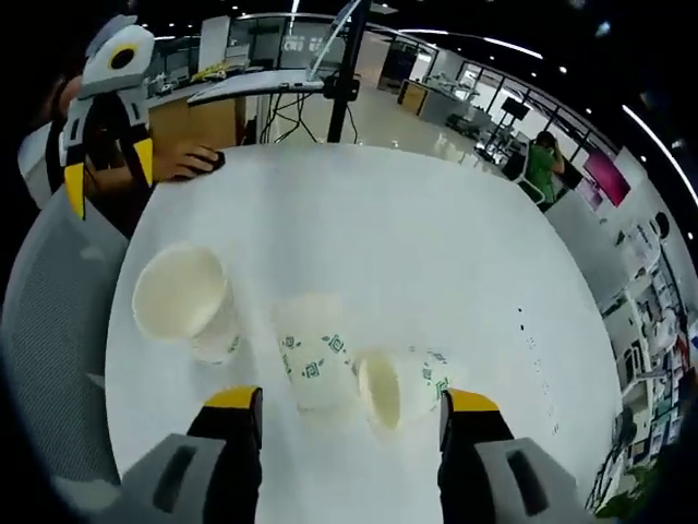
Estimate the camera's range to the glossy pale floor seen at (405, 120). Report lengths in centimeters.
316.6 centimetres

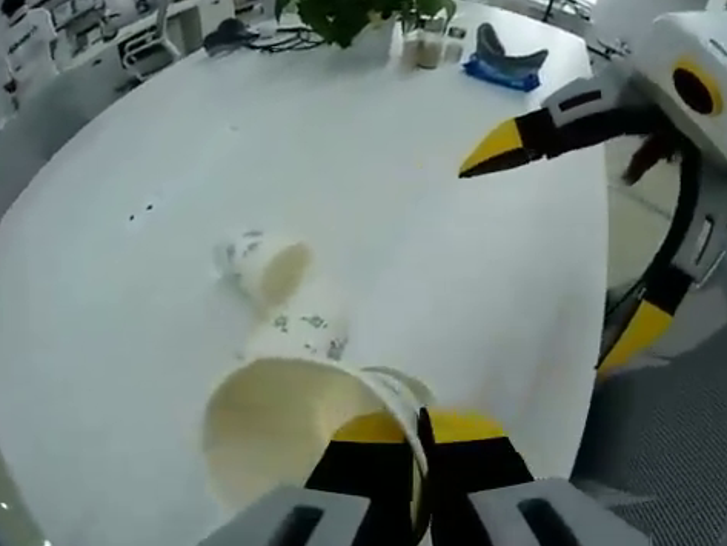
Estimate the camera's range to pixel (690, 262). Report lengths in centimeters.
9.7 centimetres

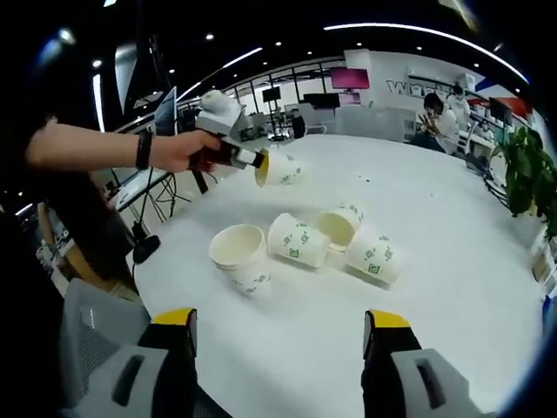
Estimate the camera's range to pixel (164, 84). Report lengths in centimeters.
286.7 centimetres

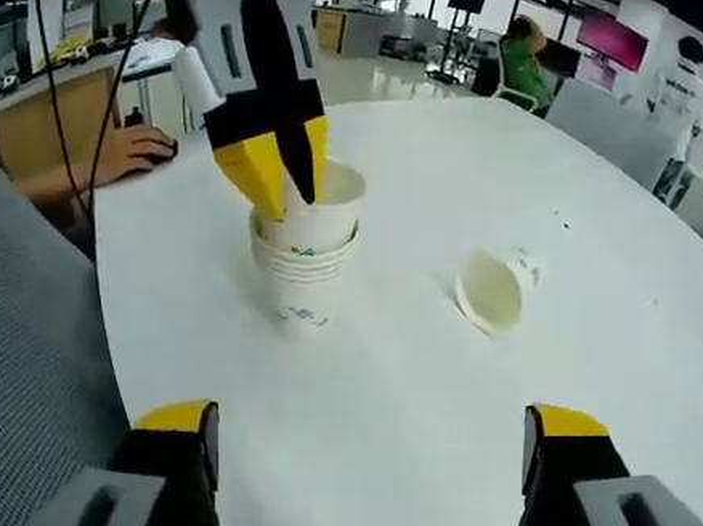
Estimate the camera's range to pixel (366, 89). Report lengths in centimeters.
310.1 centimetres

